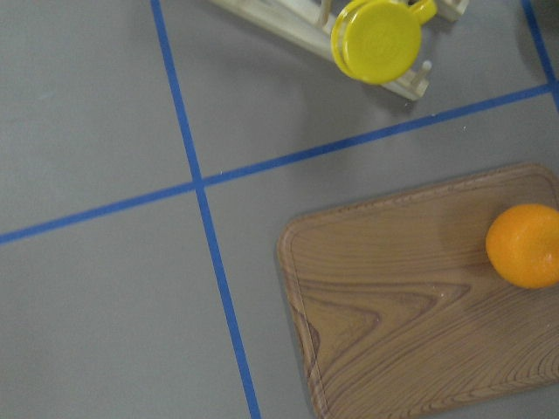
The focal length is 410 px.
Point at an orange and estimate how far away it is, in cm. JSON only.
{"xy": [522, 236], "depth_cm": 35.8}
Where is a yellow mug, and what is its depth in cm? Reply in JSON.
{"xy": [376, 39], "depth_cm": 34.2}
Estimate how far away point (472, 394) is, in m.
0.397
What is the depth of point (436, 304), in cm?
40.6
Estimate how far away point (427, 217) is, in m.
0.416
